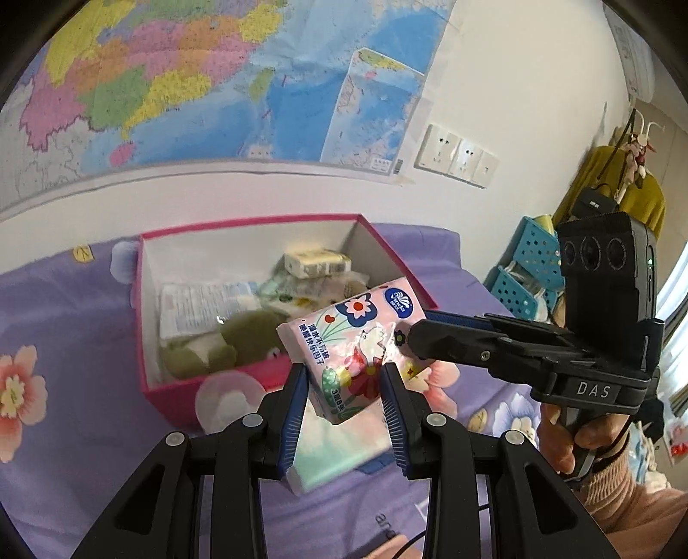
Tell me how far into the scene the small wrapped pack at (x=316, y=263) sits, measured from the camera. A rough figure will do. Answer: 0.32 meters
Tell me which of the pink box at (x=148, y=327) and the spot at (x=250, y=203) sits nearer to the lens. Answer: the pink box at (x=148, y=327)
Give me the range from the camera to the green plush at (x=241, y=340). A rough figure will do. Answer: 0.22 meters
In terms of distance from the camera, does the spot at (x=292, y=230) exceed the spot at (x=414, y=319)? Answer: yes
